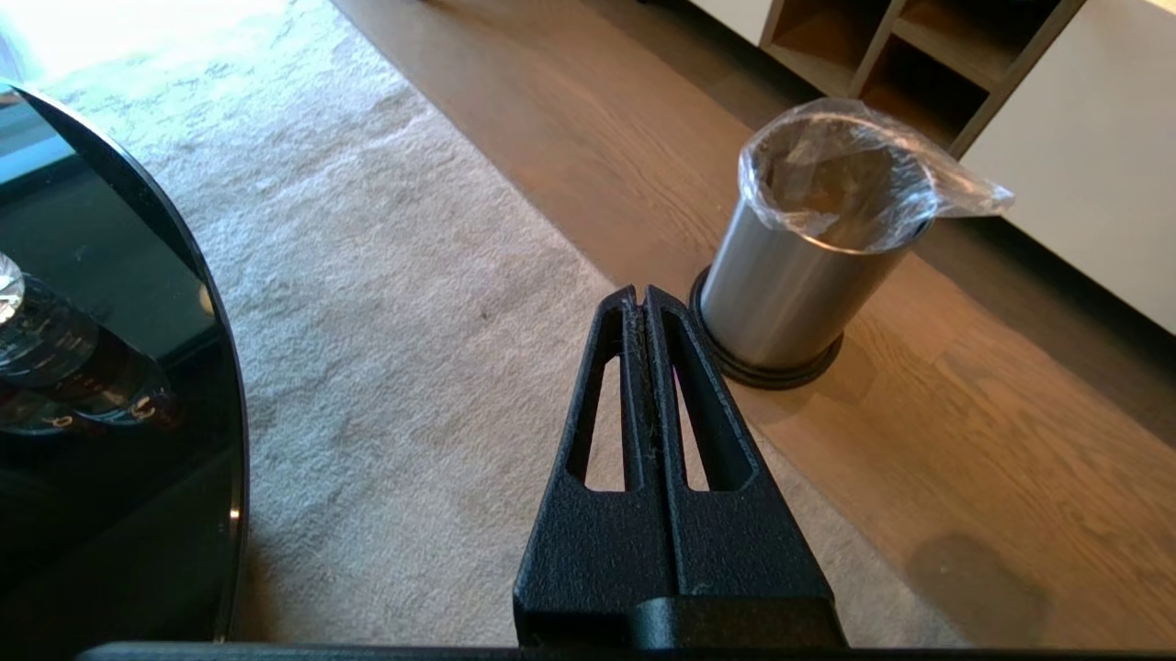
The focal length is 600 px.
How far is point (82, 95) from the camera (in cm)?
108.5
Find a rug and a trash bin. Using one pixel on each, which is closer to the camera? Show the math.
Rug: pixel (410, 292), depth ≈ 90.2 cm
Trash bin: pixel (851, 184), depth ≈ 68.9 cm
Compare the depths: 68.9 < 90.2
Closer: trash bin
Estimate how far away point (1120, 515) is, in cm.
77.9
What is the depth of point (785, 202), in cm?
71.9
